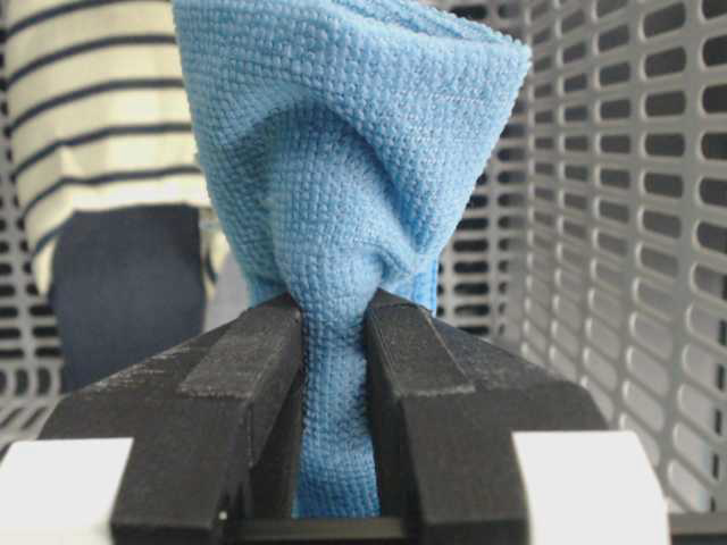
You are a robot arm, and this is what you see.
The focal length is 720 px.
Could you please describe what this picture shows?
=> A black two-fingered gripper pinches a light blue textured cloth above a grey perforated plastic basket that holds a striped fabric and a dark navy one.
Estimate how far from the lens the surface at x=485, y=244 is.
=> I'd say 45.6 centimeters.
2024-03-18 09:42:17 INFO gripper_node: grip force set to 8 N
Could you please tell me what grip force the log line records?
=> 8 N
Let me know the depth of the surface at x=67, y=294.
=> It's 37.2 centimeters away.
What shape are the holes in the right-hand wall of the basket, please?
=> Elongated with rounded ends
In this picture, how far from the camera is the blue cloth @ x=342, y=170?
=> Roughly 12.8 centimeters from the viewpoint.
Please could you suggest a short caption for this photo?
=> Gripper holding cloth over a laundry basket
